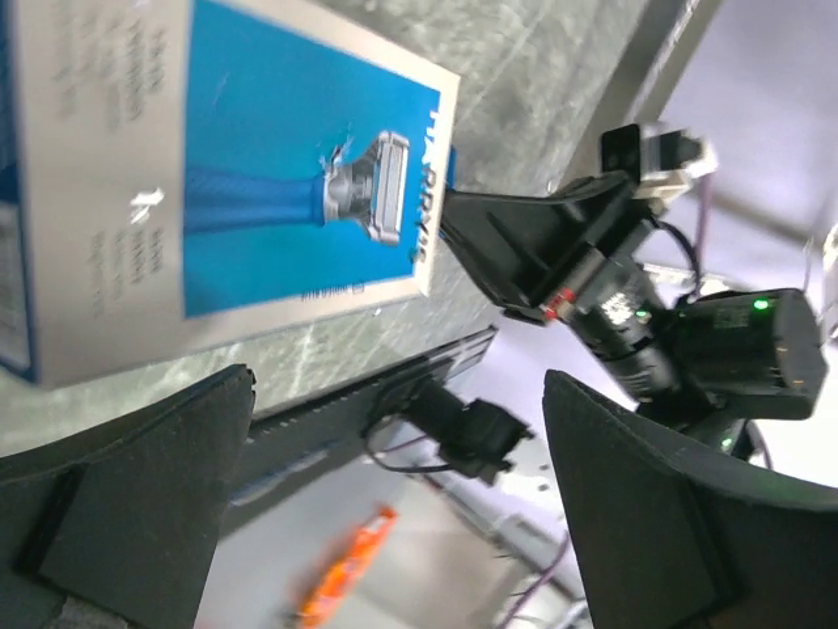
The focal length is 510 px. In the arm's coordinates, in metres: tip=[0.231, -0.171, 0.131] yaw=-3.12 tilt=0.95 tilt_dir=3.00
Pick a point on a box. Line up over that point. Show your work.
Box: pixel (223, 167)
Going straight down, the gripper lands at: (243, 271)
Error right in the picture ≈ 0.014 m (as if seen from straight overhead; perspective puts the point's pixel left of the landing spot)
Error up in the picture ≈ 0.030 m
Picture right, in the arm's axes = (cos(yaw), sin(yaw)) = (cos(-3.12), sin(-3.12)) = (-1.000, -0.022)
Picture up, in the arm's axes = (-sin(yaw), cos(yaw)) = (0.022, -1.000)
Move = error right × picture right + error up × picture up = 0.014 × (-1.000, -0.022) + 0.030 × (0.022, -1.000) = (-0.013, -0.030) m
New position = tip + move = (0.231, -0.171) + (-0.013, -0.030) = (0.218, -0.201) m
Length of the move = √((-0.013)² + (-0.030)²) = 0.033 m
Lined up to begin with (within 0.02 m)? 0.033 ≥ 0.02, so no
